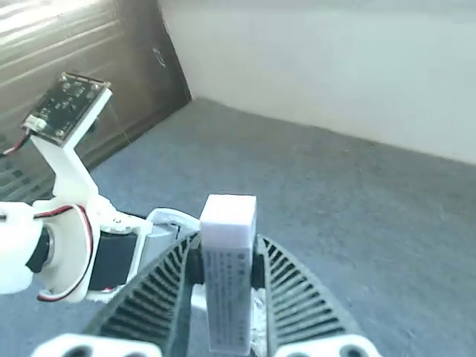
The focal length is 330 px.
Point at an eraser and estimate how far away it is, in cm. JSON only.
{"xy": [227, 271], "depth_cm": 12.0}
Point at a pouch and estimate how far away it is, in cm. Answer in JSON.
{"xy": [168, 223], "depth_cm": 23.4}
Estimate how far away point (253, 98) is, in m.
0.698
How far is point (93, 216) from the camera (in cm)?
17.8
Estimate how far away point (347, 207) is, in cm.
47.2
